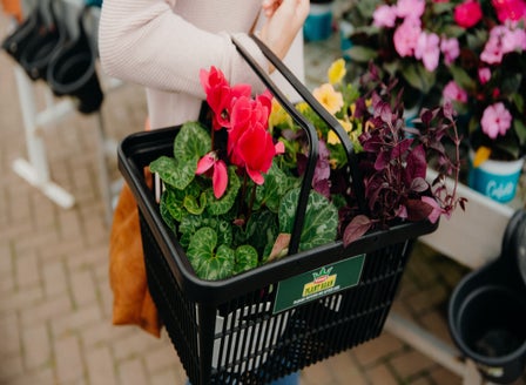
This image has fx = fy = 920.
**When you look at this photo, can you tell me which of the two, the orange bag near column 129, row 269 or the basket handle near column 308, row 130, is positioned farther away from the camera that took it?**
the orange bag

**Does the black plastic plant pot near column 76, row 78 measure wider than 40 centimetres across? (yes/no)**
no

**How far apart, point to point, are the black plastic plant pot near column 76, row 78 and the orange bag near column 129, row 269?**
about 101.6 centimetres

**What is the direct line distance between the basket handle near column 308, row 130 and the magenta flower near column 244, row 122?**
about 7.0 centimetres

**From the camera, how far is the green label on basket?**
about 108.7 centimetres

